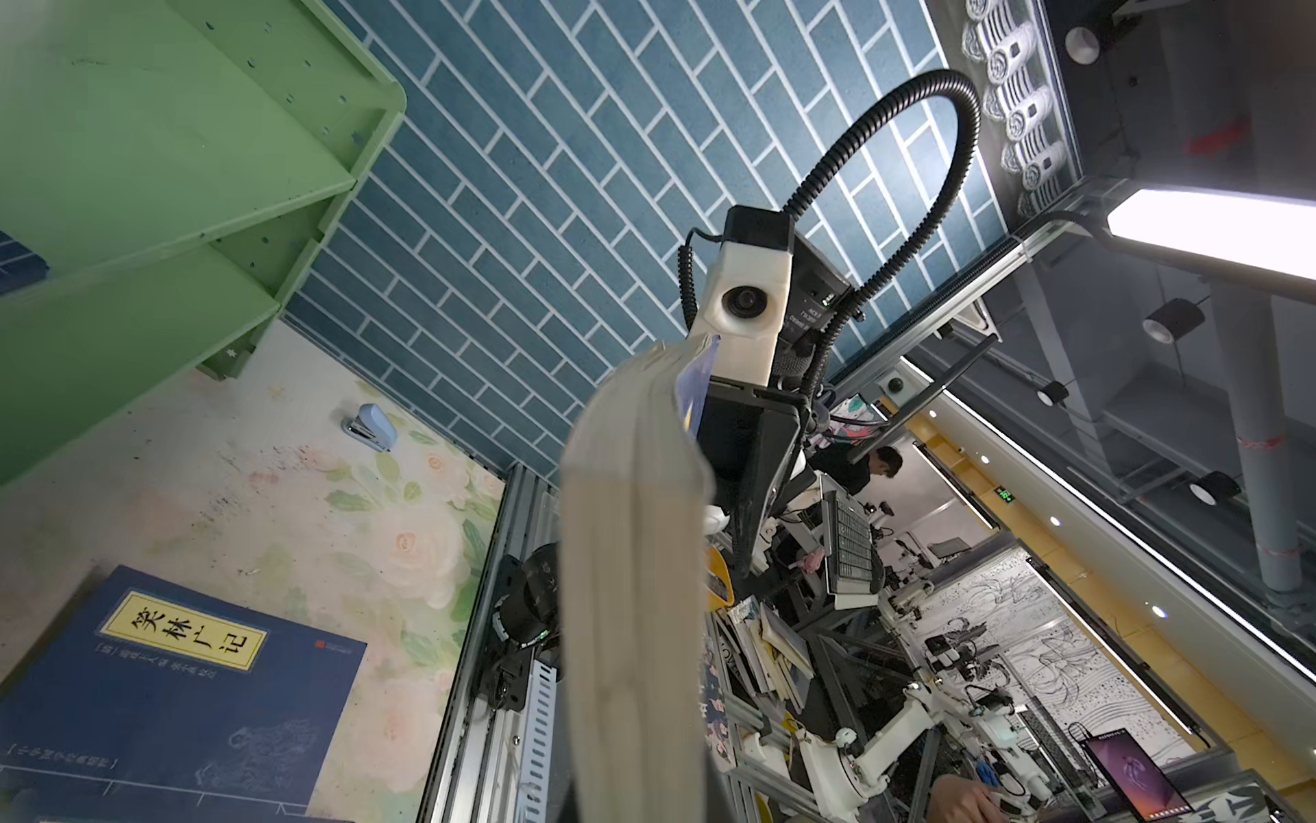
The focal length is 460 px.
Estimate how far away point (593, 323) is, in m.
0.727
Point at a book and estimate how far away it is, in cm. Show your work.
Position in the image: (641, 735)
Opposite edges: (560, 577), (704, 579)
Size in pixels = √((704 − 560)² + (579 − 577)²) = 144 px
True size ≈ 2.0 cm
Depth = focal length × true size ÷ size in pixels = 460 × 2.0 ÷ 144 = 6.4 cm
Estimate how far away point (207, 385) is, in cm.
49.7
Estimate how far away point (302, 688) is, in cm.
39.0
